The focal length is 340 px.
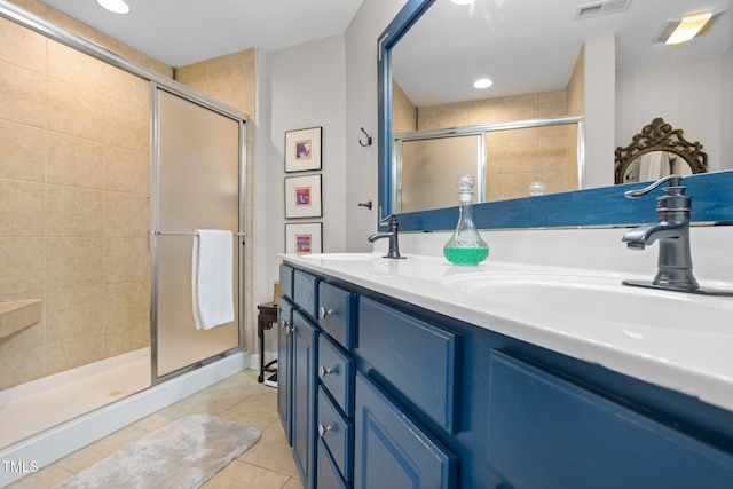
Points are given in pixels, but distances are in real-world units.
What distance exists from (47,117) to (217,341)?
1.79 m

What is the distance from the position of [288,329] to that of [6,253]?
1.91 m

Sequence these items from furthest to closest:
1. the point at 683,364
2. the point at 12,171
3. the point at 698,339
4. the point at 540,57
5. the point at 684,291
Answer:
1. the point at 12,171
2. the point at 540,57
3. the point at 684,291
4. the point at 698,339
5. the point at 683,364

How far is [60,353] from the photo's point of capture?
7.31ft

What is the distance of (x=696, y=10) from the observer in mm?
659

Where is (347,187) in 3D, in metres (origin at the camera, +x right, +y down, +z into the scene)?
(-0.13, -0.41, 2.43)

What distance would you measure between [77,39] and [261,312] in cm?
178

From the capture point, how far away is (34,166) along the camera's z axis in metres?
2.10

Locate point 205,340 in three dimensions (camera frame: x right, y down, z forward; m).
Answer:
(-1.11, 0.66, 2.36)

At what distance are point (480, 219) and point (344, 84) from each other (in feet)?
5.81

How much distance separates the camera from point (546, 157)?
97cm

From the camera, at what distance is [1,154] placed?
6.43 feet

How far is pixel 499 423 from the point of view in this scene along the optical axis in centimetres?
35

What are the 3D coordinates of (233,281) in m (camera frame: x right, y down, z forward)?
(-0.98, 0.27, 2.52)

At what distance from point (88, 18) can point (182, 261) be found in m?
1.77

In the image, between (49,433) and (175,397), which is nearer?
(49,433)

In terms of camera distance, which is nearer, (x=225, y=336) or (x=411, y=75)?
(x=411, y=75)

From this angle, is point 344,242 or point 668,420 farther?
point 344,242

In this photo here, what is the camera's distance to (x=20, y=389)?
2.02m

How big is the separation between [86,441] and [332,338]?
1.59 m

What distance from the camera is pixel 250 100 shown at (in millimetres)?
2686

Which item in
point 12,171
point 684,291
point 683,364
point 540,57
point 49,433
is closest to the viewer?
point 683,364

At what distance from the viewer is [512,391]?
1.09 feet
